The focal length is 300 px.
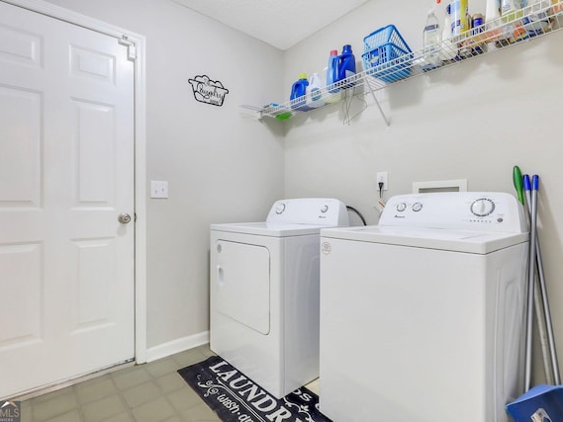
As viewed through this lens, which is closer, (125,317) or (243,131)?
(125,317)

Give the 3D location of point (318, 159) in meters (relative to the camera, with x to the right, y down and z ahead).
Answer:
(0.27, -0.39, 2.28)

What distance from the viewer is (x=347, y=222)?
192 centimetres

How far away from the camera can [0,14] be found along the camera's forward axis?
4.58 ft

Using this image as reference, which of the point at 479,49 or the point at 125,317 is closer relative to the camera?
the point at 479,49

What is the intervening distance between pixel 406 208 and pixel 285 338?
90 centimetres

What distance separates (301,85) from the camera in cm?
220

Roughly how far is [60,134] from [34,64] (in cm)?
35

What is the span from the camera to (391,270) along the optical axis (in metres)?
1.10

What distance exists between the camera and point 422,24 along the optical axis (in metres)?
1.68

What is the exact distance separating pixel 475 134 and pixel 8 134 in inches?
89.1

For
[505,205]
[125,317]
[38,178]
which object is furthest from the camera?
[125,317]

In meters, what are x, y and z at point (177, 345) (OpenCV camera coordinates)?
(-0.68, 0.88, 1.96)

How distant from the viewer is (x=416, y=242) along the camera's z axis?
104 centimetres

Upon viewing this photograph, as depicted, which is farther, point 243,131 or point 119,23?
point 243,131

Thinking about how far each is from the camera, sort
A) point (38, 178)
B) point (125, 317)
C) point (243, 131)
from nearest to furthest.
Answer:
point (38, 178) < point (125, 317) < point (243, 131)

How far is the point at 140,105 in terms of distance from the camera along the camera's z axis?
5.89 feet

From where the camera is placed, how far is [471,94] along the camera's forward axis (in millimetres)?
1528

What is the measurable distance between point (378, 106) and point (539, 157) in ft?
2.71

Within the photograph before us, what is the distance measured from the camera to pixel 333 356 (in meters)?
1.31

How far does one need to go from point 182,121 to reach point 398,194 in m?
1.44

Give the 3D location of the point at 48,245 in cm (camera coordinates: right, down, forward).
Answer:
(-119, 18, 153)

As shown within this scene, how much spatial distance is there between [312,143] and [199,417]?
185 cm
